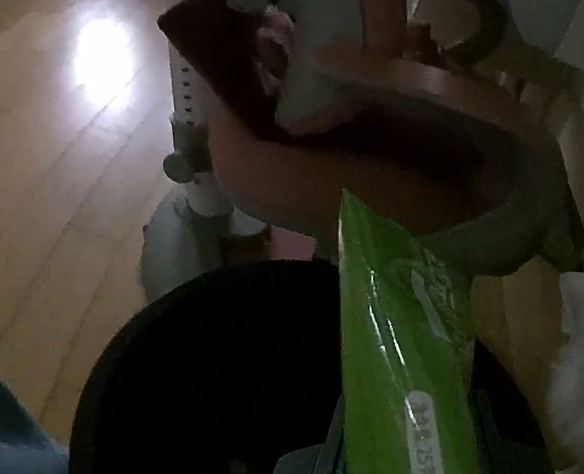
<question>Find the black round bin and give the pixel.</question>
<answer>[134, 393]</answer>
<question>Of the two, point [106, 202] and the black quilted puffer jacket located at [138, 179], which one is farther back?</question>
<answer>not in this picture</answer>
